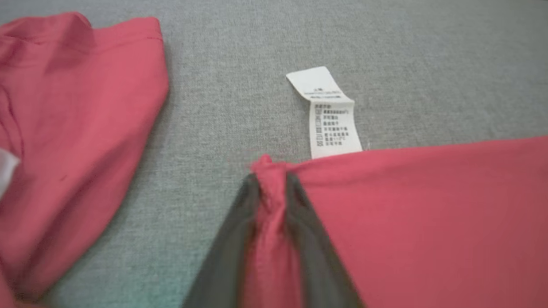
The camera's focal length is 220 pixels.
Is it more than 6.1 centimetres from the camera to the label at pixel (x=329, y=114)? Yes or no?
Yes.

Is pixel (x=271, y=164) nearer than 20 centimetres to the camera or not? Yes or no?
Yes.

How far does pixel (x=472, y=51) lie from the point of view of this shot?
15.1 centimetres.

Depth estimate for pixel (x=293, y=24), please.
14.9 centimetres from the camera.

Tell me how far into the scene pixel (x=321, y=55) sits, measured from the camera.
Roughly 13.6 centimetres.

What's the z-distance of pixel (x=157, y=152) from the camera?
Pixel (x=157, y=152) sits about 10.2 centimetres away.

